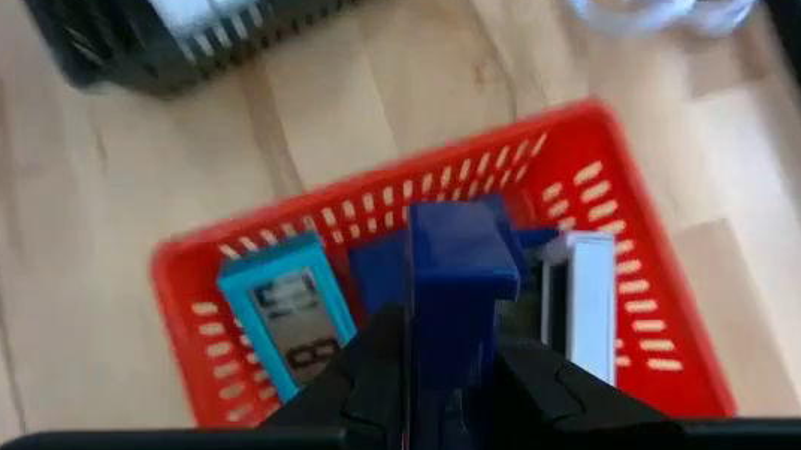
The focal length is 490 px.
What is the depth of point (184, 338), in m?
0.142
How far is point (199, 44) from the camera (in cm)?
17.5
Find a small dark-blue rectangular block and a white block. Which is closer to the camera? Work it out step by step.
Small dark-blue rectangular block: at (458, 272), depth ≈ 7.0 cm
White block: at (591, 308), depth ≈ 16.4 cm
Compare the depths: 7.0 < 16.4
Closer: small dark-blue rectangular block
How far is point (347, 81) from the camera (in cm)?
21.2
